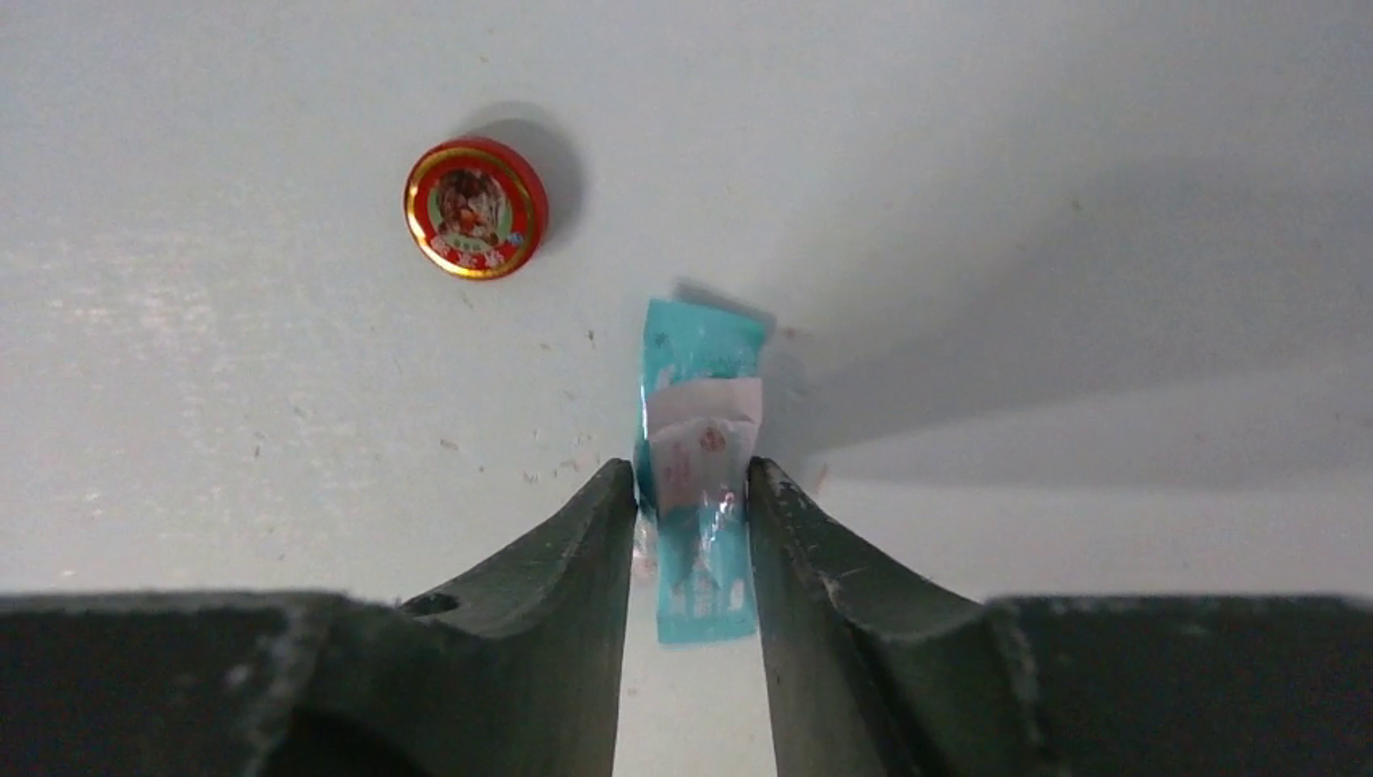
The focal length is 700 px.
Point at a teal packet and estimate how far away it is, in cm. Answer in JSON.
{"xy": [703, 340], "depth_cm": 13.9}
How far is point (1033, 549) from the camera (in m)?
0.163
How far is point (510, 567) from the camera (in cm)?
8.8
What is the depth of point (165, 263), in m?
0.142
